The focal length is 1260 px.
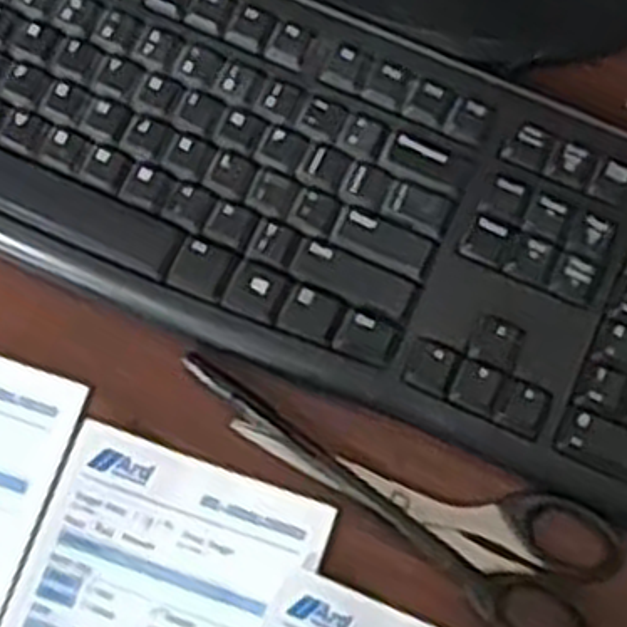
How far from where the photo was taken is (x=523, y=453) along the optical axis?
49.4cm

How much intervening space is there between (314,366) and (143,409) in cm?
7.0

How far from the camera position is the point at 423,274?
505mm

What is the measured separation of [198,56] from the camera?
0.52 m

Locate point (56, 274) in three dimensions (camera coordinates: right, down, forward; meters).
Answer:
(-0.104, -0.016, 0.510)

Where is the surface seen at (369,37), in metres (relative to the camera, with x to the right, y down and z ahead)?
(0.024, -0.118, 0.535)

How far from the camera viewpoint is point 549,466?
19.41 inches

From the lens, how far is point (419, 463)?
0.50 metres

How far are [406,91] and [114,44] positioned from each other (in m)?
0.12

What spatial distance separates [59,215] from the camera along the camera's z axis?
511 millimetres

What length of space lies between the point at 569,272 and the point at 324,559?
14.8 centimetres

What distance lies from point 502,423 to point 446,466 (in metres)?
0.03

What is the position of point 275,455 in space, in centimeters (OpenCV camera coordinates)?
(-1.5, 5.5, 50.2)

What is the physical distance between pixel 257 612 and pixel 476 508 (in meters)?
0.09

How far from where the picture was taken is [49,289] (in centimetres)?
51.1

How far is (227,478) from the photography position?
1.642 ft

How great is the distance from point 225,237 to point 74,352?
0.249 feet

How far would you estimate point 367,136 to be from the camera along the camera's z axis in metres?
0.52
